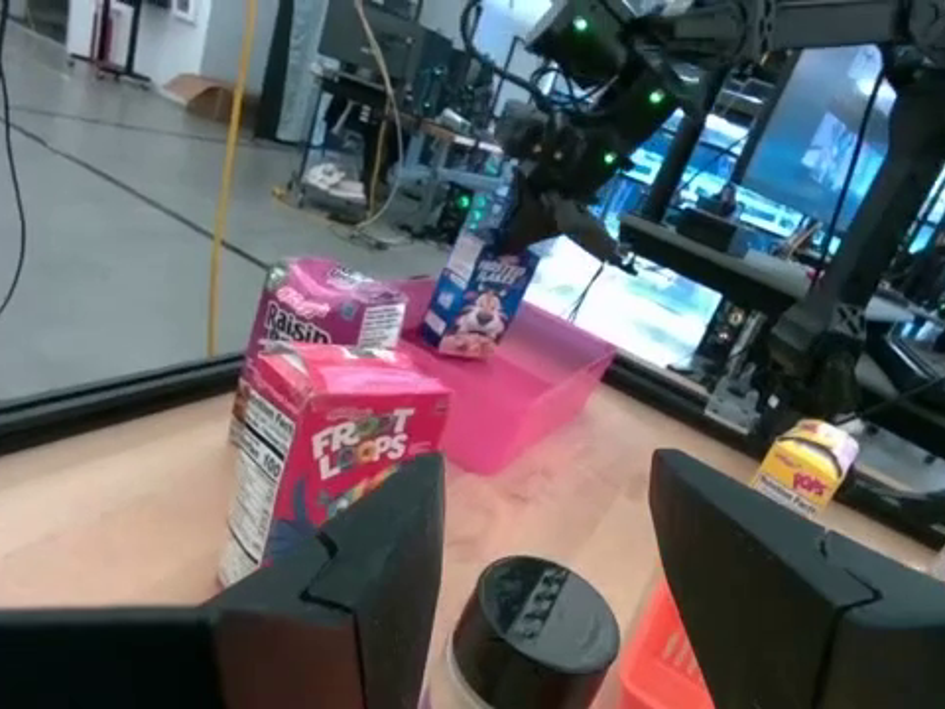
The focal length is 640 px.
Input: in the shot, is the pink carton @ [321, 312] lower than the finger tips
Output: No
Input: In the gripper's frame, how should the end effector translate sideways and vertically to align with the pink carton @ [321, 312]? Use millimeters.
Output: Left 96 millimeters, down 35 millimeters
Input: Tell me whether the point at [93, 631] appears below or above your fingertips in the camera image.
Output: Below
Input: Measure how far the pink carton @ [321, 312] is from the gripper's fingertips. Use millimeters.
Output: 251 millimeters
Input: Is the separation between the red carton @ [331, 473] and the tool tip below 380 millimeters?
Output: Yes
